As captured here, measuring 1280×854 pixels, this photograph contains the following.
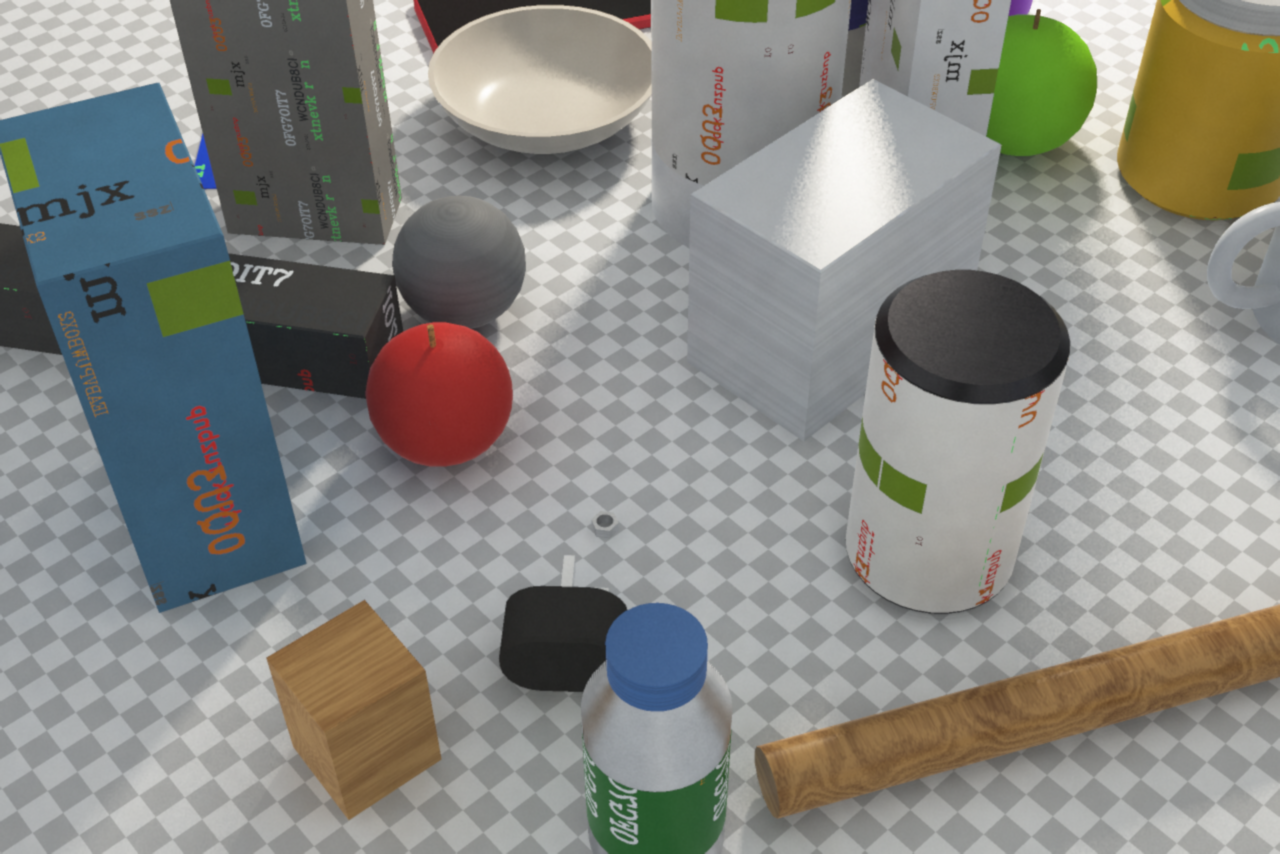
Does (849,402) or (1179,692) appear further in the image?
(849,402)

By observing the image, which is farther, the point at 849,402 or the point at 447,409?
the point at 849,402

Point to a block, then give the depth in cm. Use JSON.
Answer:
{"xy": [356, 708], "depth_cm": 50.8}

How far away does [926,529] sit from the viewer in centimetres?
56.3

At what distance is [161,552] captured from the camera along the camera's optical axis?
581mm

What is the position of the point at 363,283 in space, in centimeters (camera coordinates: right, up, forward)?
(-11.9, 6.2, 67.8)

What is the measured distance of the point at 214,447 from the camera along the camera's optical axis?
558 millimetres

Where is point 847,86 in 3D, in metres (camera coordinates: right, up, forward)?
(0.110, 0.181, 0.836)

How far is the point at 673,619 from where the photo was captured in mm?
467

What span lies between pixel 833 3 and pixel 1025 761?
1.053 feet

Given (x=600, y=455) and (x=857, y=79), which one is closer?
(x=600, y=455)

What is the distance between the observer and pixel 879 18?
29.71 inches

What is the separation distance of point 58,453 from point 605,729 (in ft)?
1.027

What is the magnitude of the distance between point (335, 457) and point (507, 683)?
13.9 cm

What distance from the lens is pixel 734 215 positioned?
2.030 feet

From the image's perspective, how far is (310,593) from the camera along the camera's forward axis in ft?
2.001

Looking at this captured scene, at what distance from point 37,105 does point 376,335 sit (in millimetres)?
299

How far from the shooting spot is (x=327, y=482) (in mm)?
650

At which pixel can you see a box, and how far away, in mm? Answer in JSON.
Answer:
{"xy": [153, 339], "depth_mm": 515}
